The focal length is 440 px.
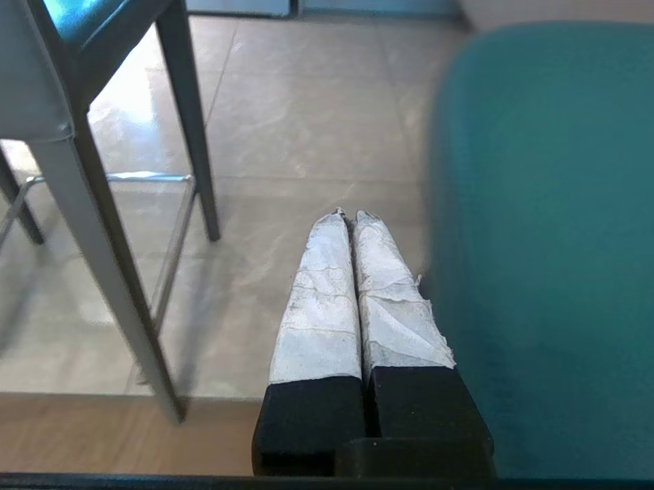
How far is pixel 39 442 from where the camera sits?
0.693 m

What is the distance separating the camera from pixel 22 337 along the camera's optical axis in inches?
32.22

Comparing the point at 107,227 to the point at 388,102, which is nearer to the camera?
the point at 107,227

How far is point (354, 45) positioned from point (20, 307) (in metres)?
1.472

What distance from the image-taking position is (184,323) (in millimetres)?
869

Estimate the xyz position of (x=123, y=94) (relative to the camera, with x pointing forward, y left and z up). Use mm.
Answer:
(1470, 692, 511)

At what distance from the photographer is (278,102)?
57.59 inches

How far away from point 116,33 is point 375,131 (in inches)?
38.94

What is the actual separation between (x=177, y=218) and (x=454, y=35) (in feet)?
4.720

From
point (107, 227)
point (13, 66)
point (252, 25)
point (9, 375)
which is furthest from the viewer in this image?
point (252, 25)

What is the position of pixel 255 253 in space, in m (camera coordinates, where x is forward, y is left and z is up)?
(1.004, 0.164, -0.019)

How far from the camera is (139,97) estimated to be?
1461 millimetres

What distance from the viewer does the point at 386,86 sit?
1.554 meters

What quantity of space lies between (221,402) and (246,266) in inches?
12.34

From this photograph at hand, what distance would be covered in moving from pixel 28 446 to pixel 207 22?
1.754 m

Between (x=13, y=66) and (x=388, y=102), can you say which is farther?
(x=388, y=102)

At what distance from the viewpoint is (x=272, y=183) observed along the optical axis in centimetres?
117.9

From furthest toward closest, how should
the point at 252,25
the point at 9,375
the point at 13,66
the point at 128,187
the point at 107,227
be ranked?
the point at 252,25 > the point at 128,187 > the point at 9,375 > the point at 107,227 > the point at 13,66

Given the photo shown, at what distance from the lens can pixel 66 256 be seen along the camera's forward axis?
37.97 inches

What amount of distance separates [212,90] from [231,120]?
0.684 feet

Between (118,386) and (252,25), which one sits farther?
(252,25)

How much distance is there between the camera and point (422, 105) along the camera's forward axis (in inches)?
58.23

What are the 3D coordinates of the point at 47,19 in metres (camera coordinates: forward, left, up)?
(0.319, 0.209, 0.169)
